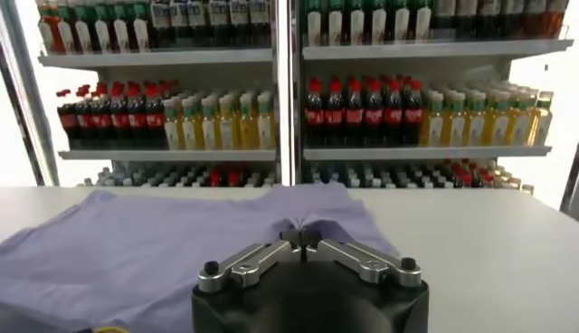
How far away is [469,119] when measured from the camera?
3.458ft

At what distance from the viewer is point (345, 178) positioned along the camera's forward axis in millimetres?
1257

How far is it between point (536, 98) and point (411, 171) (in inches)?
19.59

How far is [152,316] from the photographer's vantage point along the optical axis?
0.971 ft

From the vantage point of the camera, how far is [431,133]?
1081mm

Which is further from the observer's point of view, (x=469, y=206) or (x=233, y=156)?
(x=233, y=156)

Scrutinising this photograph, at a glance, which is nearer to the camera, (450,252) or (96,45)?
(450,252)

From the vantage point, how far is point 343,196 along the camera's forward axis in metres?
0.559

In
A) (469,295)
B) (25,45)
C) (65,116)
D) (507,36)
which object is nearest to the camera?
(469,295)

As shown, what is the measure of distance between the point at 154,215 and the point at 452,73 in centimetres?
135.8

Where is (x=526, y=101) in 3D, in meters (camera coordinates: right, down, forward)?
(0.814, -0.238, 1.037)

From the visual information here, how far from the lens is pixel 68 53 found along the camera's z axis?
3.701ft

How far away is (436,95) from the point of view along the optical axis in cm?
105.4

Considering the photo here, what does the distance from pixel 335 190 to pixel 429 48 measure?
2.284 feet

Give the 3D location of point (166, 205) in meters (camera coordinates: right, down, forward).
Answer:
(-0.228, 0.065, 0.542)

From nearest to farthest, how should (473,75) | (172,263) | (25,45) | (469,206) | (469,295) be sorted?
(469,295)
(172,263)
(469,206)
(473,75)
(25,45)

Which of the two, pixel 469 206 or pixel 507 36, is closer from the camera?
pixel 469 206

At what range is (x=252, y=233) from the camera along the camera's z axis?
451 mm

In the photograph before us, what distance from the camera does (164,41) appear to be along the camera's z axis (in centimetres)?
109.6

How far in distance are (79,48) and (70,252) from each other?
1.045m

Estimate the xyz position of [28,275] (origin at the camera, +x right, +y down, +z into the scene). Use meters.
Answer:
(-0.332, 0.132, 0.373)

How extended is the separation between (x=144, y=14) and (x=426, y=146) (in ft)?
3.712

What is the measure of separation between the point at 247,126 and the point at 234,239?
0.751 metres
